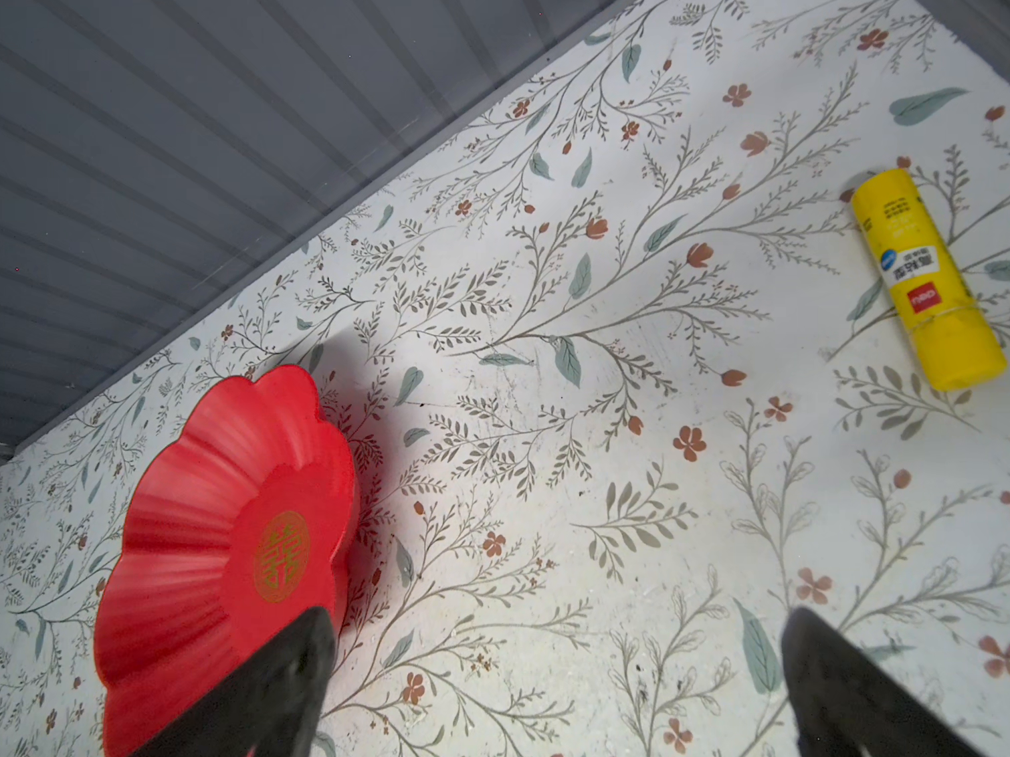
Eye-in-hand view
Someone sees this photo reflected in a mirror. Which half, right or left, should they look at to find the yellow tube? Left
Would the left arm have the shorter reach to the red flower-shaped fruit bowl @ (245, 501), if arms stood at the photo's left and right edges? Yes
